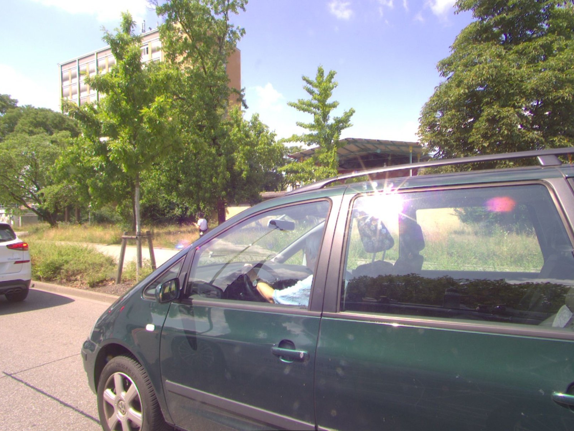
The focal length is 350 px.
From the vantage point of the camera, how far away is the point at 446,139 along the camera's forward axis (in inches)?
554

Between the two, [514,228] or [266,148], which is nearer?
[514,228]

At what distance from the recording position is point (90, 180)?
18.1m

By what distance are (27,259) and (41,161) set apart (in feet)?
81.5

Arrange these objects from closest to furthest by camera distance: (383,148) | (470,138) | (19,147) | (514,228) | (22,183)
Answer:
(514,228) → (470,138) → (22,183) → (19,147) → (383,148)

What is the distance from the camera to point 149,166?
8236mm

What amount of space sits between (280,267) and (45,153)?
98.8 ft

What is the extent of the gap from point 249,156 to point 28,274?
1425 centimetres

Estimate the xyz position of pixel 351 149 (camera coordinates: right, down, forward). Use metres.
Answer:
(8.82, -8.55, 48.03)

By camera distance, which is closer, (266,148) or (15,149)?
(266,148)

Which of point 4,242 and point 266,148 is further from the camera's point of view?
point 266,148

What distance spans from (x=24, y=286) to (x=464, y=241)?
25.4 ft

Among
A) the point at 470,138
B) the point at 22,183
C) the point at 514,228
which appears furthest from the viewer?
the point at 22,183

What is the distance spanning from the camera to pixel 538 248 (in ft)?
4.43

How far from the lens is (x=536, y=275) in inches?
96.7

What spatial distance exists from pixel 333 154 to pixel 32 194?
28.4 meters

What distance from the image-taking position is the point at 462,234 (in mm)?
1391

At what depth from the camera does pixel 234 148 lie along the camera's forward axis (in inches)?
780

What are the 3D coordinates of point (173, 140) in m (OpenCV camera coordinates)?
(-2.66, -1.69, 8.32)

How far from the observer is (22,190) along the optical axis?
89.1ft

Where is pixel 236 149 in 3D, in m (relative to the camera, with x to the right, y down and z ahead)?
(-2.81, -3.53, 19.86)

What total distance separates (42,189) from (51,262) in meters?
25.0

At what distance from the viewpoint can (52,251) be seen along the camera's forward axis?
9.71 metres
